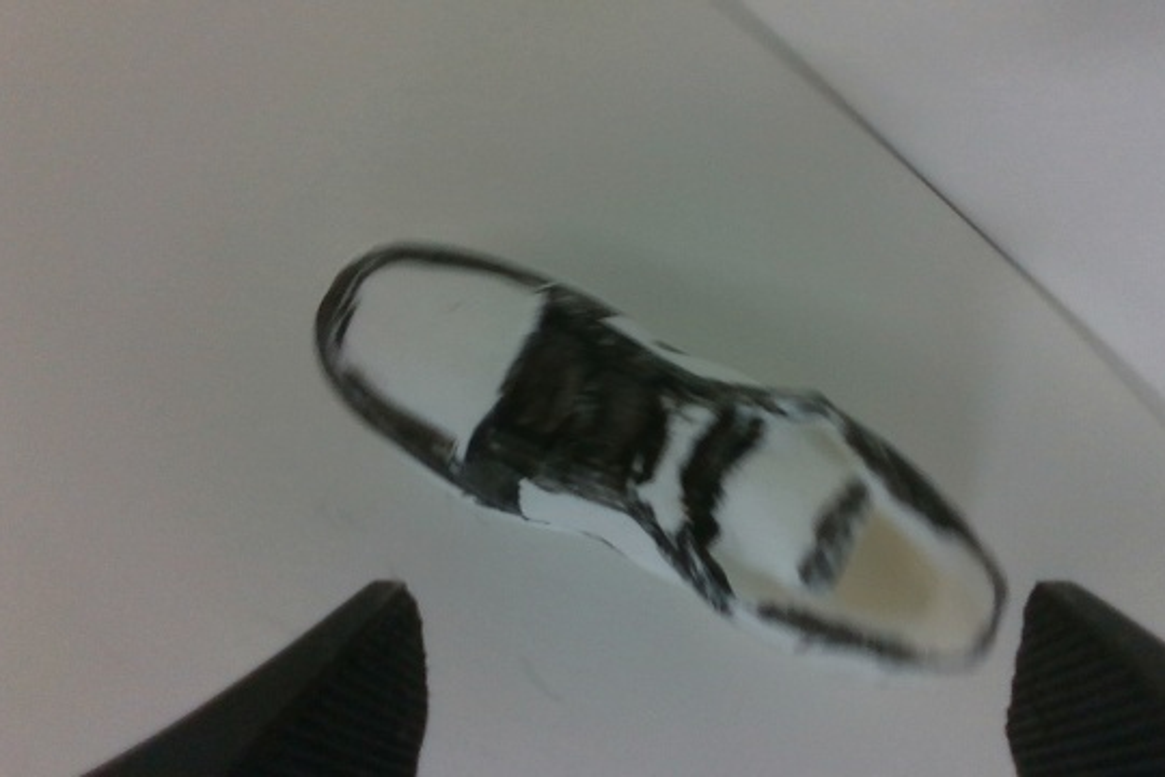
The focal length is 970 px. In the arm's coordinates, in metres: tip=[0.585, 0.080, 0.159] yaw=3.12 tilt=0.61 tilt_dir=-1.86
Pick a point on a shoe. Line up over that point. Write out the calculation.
Shoe: at (602, 434)
Going straight down, the gripper lands at: (603, 643)
Offset right in the picture ≈ -0.007 m
Offset up in the picture ≈ 0.041 m
Picture right, in the arm's axes = (cos(yaw), sin(yaw)) = (cos(3.12), sin(3.12)) = (-1.000, 0.022)
Picture up, in the arm's axes = (-sin(yaw), cos(yaw)) = (-0.022, -1.000)
Move = offset right × picture right + offset up × picture up = -0.007 × (-1.000, 0.022) + 0.041 × (-0.022, -1.000) = (0.006, -0.041) m
New position = tip + move = (0.585, 0.080) + (0.006, -0.041) = (0.591, 0.039) m
Distance to move = √(0.006² + (-0.041)²) = 0.041 m
Already lined up (within 0.02 m)? 0.041 ≥ 0.02, so no
